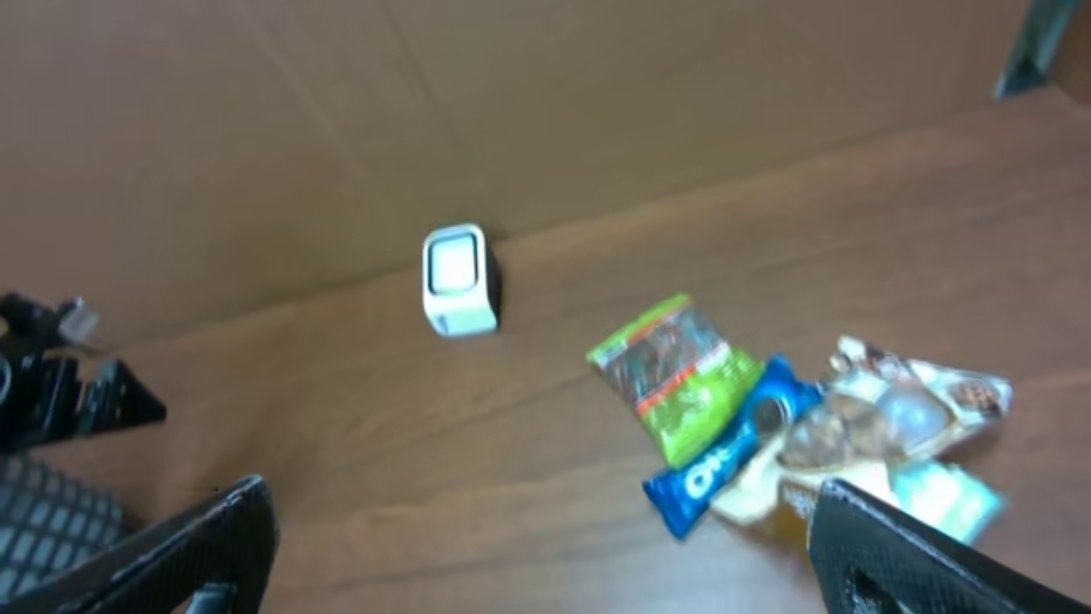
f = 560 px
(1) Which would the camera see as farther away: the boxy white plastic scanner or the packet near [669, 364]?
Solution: When the boxy white plastic scanner and the packet near [669, 364] are compared by camera distance, the farther is the boxy white plastic scanner.
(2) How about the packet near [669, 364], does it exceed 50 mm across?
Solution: Yep.
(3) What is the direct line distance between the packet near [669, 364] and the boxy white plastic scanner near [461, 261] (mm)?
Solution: The direct distance between the packet near [669, 364] and the boxy white plastic scanner near [461, 261] works out to 298 mm.
